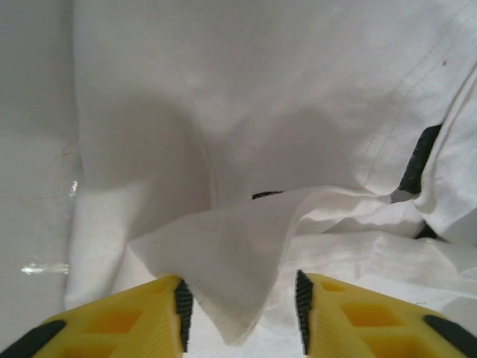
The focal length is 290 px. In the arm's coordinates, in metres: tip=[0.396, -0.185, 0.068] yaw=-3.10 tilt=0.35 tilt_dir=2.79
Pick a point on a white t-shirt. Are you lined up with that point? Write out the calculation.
White t-shirt: at (224, 261)
Spot straight below the gripper: (243, 287)
Gap right in the picture ≈ -0.003 m
Gap up in the picture ≈ 0.003 m
Picture right, in the arm's axes = (cos(yaw), sin(yaw)) = (cos(-3.10), sin(-3.10)) = (-0.999, -0.042)
Picture up, in the arm's axes = (-sin(yaw), cos(yaw)) = (0.042, -0.999)
Move = gap right · picture right + gap up · picture up = -0.003 · (-0.999, -0.042) + 0.003 · (0.042, -0.999) = (0.003, -0.003) m
New position = tip + move = (0.396, -0.185) + (0.003, -0.003) = (0.399, -0.188) m
Length of the move = √(0.003² + (-0.003)²) = 0.004 m
Lined up (within 0.02 m)? 0.004 < 0.02, so yes
